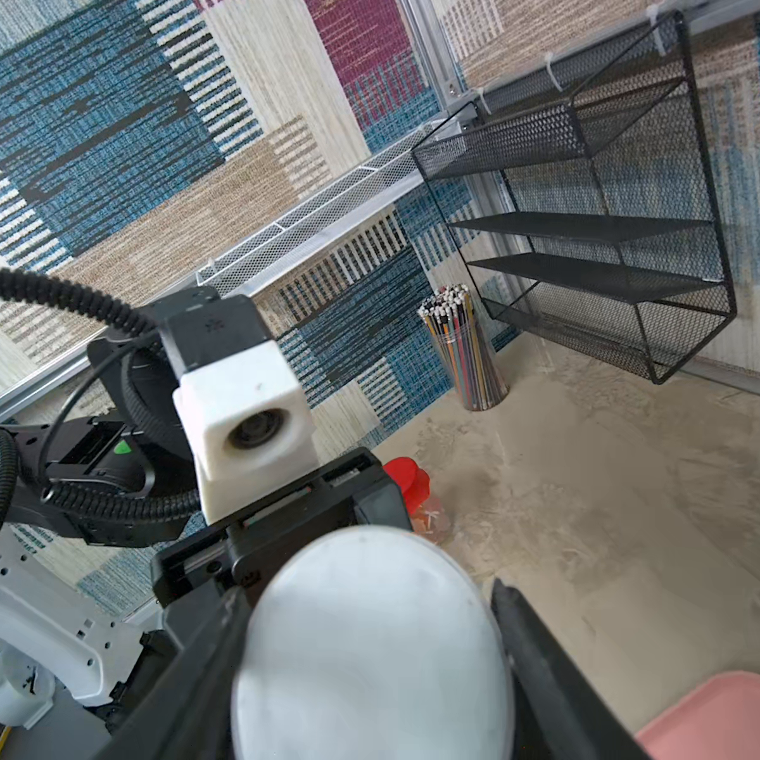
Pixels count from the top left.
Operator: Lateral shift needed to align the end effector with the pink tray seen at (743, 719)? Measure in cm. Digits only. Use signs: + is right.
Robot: 26.7
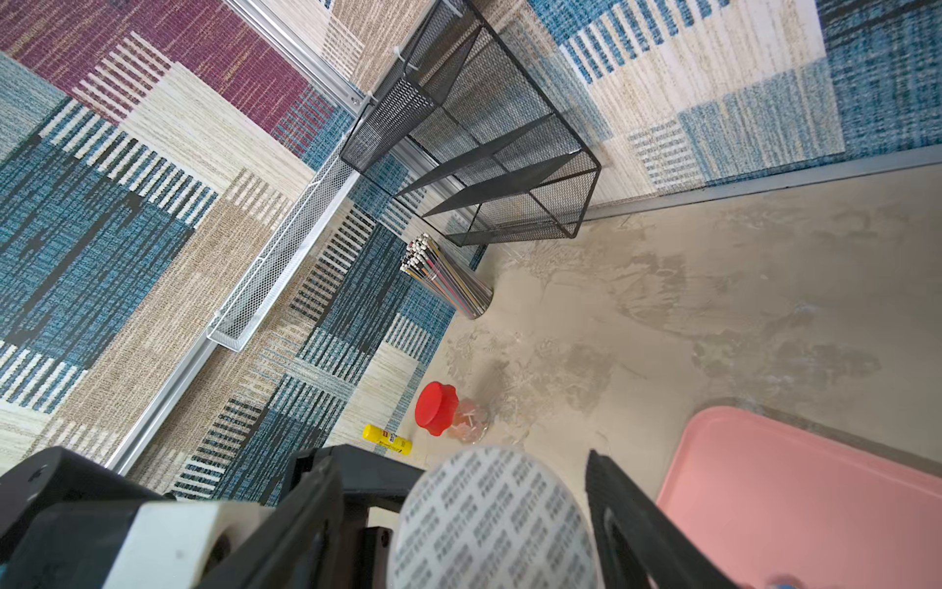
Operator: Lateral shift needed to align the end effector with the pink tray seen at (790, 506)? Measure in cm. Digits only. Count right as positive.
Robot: 24.8
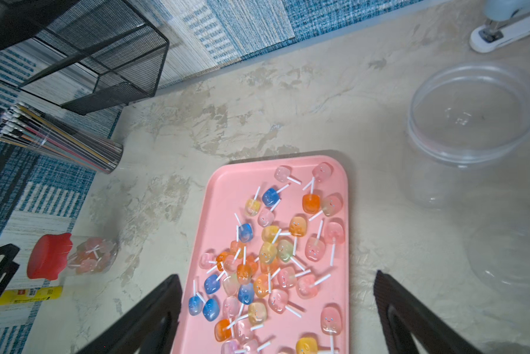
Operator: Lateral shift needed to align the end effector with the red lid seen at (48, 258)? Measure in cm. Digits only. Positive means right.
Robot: -37.6
